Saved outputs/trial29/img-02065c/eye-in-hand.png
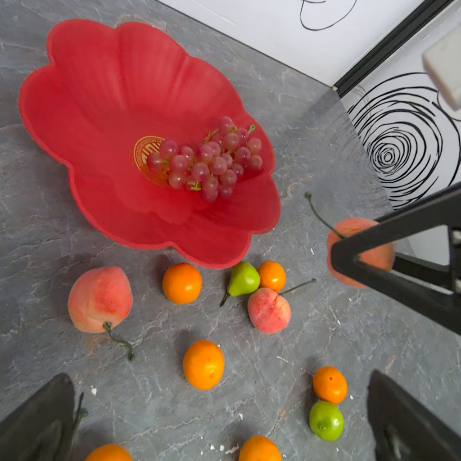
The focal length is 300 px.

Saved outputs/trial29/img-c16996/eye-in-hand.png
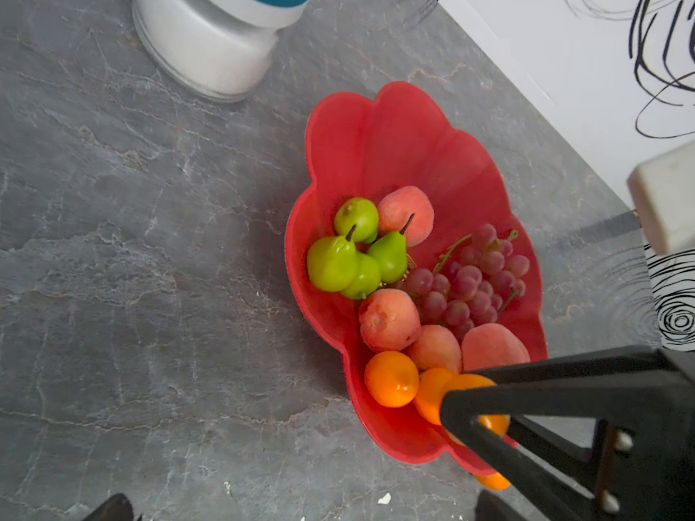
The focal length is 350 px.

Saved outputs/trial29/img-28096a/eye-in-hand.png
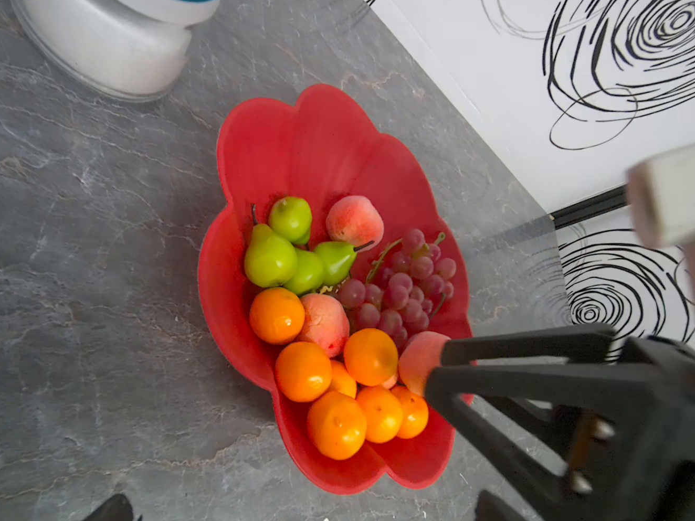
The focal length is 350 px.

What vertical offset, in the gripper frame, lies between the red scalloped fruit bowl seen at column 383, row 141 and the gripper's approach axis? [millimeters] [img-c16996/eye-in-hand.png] Up: 74 millimetres
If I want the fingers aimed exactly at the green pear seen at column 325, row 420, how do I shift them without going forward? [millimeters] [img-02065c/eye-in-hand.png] Right: 97 millimetres, down: 195 millimetres
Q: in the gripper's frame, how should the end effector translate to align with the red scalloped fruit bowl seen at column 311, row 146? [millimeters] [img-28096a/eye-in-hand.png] Right: 8 millimetres, up: 71 millimetres
